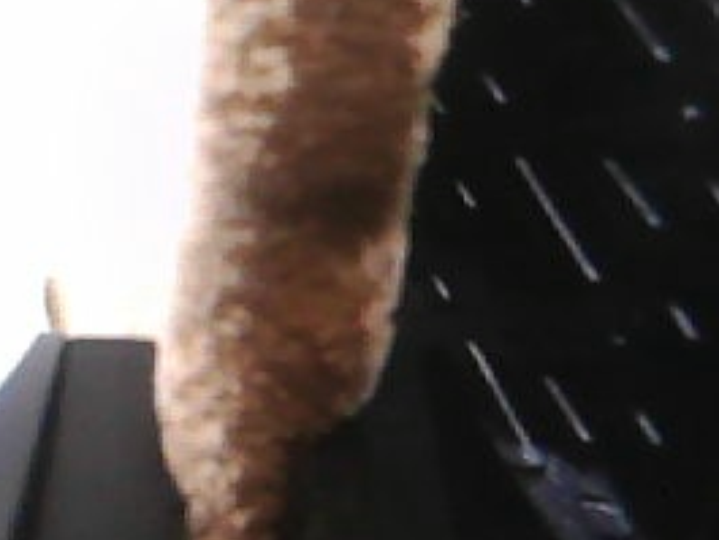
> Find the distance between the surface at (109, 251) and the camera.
That's 13.0cm.
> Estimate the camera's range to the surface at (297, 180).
The camera is 8.5cm from the surface at (297, 180).
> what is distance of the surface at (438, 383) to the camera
Roughly 10.6cm.
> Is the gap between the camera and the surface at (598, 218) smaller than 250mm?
Yep
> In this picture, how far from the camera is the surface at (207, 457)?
Maybe 9.4cm.
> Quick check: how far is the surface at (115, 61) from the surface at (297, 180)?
Best guess: 4.8cm.
